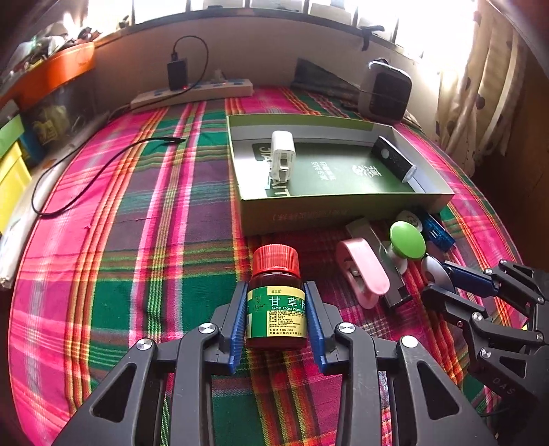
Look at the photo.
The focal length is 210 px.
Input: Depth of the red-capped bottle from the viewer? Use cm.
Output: 9.1 cm
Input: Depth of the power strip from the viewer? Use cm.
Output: 34.4 cm
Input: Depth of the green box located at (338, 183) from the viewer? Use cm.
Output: 20.4 cm
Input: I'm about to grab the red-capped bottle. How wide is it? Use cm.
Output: 2.9 cm
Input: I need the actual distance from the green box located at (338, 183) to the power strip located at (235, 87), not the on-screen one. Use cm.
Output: 31.1 cm
